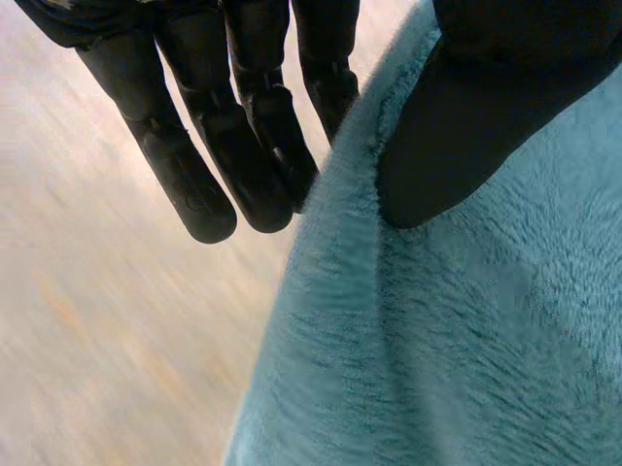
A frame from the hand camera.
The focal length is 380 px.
From where the camera is, is the surface at (182, 194) the more distant one compared to the surface at (170, 397)?
Answer:
No
How far into the scene is the surface at (47, 391), counting from the camera in cm? Answer in a sentence.
Answer:
The surface at (47, 391) lies at roughly 44.7 cm from the camera.
is the surface at (345, 101) more distant from the lens than the surface at (105, 216)
Answer:
No
Estimate the distance that separates the surface at (26, 245) and the surface at (345, 101). (in cm) Answer in a sentence.
Answer:
The vector from the surface at (26, 245) to the surface at (345, 101) has a length of 52.2 cm.
What's the distance to the surface at (26, 245) from the camera position in cm? Answer in a sentence.
Answer:
Measured from the camera, the surface at (26, 245) is 49.5 cm away.
How far is the surface at (170, 397) from the surface at (109, 256) in cm? Answer in a sentence.
Answer:
The distance from the surface at (170, 397) to the surface at (109, 256) is 20.0 cm.
